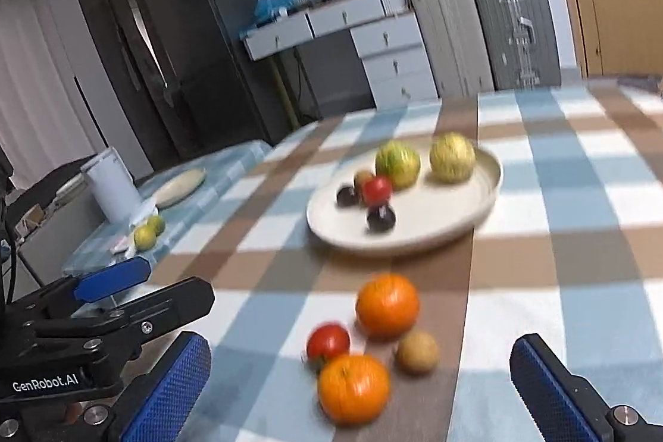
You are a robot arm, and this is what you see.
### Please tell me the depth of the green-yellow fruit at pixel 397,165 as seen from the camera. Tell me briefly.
0.378 m from the camera.

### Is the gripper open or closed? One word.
Open

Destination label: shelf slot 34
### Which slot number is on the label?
Slot 34

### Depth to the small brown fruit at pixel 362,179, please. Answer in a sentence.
The depth is 0.401 m.

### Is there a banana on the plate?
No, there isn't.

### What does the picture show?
A black and blue gripper reaches over a checked tablecloth with several small fruits on it and more on a white plate.

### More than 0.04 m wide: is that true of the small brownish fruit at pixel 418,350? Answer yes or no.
no

